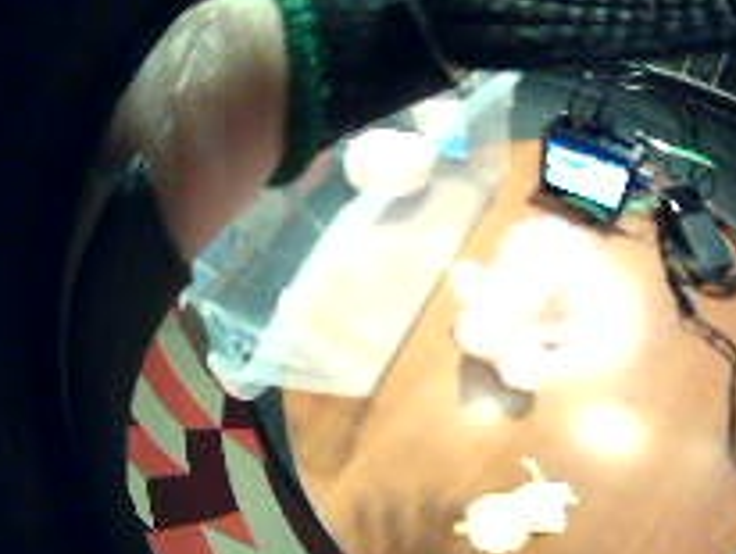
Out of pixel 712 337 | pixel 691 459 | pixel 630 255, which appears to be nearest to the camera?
pixel 691 459

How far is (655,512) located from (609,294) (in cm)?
27.6

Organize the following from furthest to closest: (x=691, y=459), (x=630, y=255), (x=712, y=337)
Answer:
(x=630, y=255), (x=712, y=337), (x=691, y=459)

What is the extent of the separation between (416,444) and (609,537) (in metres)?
0.241

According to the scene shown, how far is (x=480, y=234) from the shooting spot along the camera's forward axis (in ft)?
1.249

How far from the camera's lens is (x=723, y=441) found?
73mm

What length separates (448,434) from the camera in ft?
0.852

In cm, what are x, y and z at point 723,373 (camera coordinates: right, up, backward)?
(39.1, -10.1, -10.6)

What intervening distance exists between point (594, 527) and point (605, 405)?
5.45 inches

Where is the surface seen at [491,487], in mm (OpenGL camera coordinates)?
(106, -218, -206)

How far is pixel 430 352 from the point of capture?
0.324 m

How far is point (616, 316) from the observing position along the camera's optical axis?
0.225 m

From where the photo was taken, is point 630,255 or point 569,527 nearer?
point 569,527

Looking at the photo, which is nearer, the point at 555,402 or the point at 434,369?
the point at 555,402

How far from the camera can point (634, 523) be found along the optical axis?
101 millimetres

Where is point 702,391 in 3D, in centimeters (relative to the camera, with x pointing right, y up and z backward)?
(35.2, -12.1, -11.9)

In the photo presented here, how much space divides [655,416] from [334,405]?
0.399 meters

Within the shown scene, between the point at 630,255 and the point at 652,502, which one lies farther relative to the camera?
the point at 630,255

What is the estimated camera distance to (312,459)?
1.060 ft

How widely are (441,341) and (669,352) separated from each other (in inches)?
11.49

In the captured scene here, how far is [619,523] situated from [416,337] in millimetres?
329

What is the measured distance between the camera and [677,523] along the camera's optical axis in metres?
0.067

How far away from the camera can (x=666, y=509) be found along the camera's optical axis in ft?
0.278
